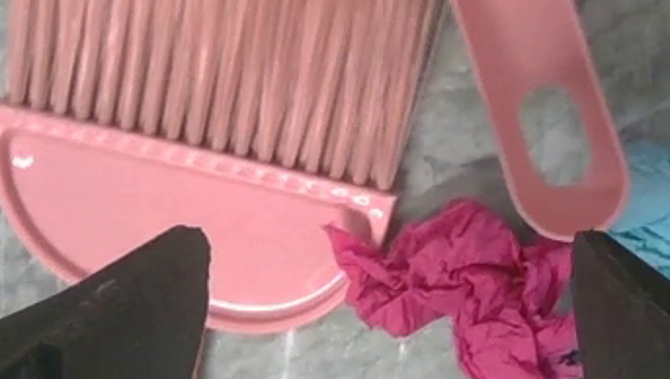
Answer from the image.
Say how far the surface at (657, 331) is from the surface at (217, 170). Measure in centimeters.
16.3 centimeters.
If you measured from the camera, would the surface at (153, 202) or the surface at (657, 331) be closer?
The surface at (657, 331).
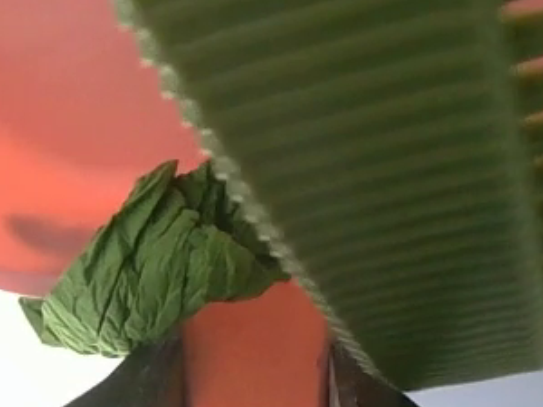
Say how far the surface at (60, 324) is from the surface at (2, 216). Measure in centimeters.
2.3 centimeters.
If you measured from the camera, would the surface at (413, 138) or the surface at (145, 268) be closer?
The surface at (413, 138).
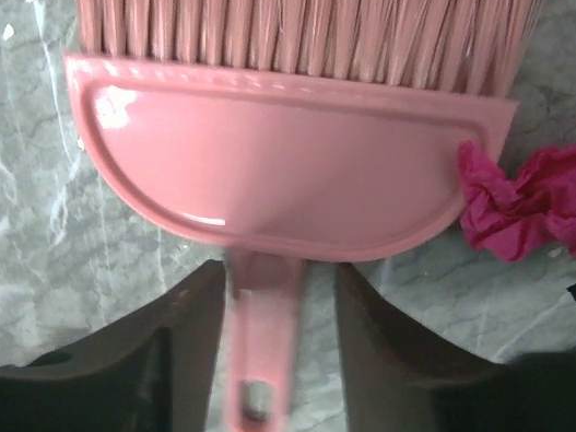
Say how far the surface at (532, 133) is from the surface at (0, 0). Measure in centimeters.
15.5 centimeters.
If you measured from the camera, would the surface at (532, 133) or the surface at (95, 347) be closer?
The surface at (95, 347).
